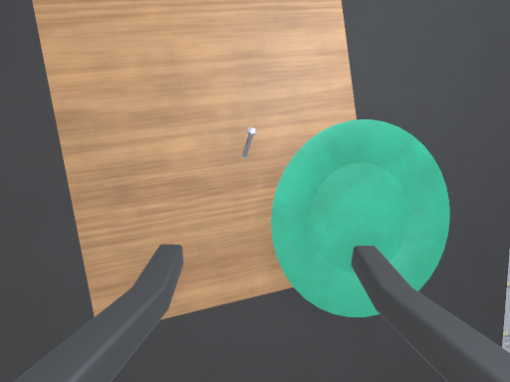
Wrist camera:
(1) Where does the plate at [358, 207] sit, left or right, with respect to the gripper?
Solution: right
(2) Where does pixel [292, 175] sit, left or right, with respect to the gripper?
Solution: right
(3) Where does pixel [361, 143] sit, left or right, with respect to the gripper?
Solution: right
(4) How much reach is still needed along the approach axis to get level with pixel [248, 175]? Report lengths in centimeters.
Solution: about 22.5 centimeters
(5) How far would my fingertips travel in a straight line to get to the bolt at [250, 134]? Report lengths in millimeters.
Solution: about 233 millimeters
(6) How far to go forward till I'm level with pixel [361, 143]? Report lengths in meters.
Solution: about 0.252 meters
